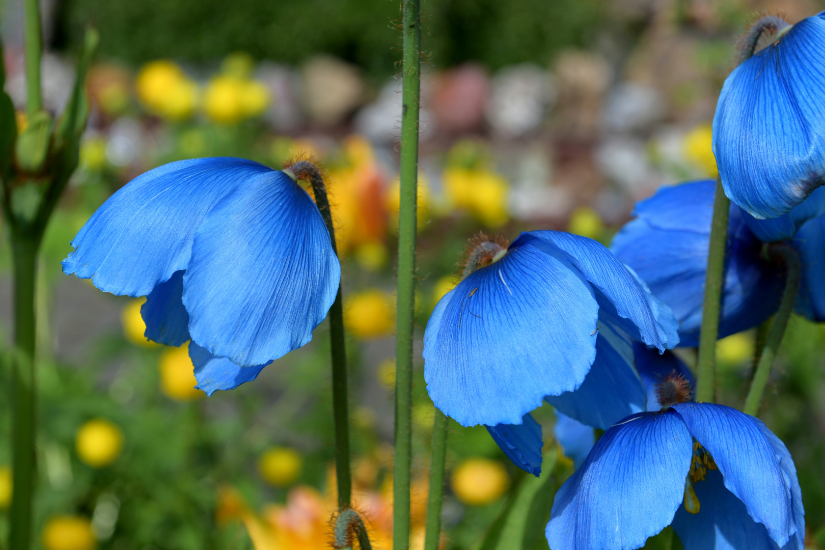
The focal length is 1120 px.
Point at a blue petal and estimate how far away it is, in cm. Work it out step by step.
Position in the image: (154, 223)
Opposite edges: (81, 278), (243, 159)
Apparent size = √((243 − 81)² + (278 − 159)²) = 201 px
Real size ≈ 5.4 cm
Distance from the camera = focal length × real size / apparent size = 1120 × 5.4 / 201 = 30.1 cm
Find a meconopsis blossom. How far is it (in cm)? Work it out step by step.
Position in the image: (214, 262)
Opposite edges: (92, 217), (330, 306)
Apparent size = √((330 − 92)² + (306 − 217)²) = 254 px
Real size ≈ 6.8 cm
Distance from the camera = focal length × real size / apparent size = 1120 × 6.8 / 254 = 30.0 cm
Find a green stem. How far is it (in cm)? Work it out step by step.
Position in the image: (713, 296)
Opposite edges: (703, 400), (721, 181)
Apparent size = √((721 − 703)² + (400 − 181)²) = 220 px
Real size ≈ 6.6 cm
Distance from the camera = focal length × real size / apparent size = 1120 × 6.6 / 220 = 33.6 cm
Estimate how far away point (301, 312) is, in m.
0.293
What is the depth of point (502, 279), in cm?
30.4
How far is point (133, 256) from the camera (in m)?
0.297
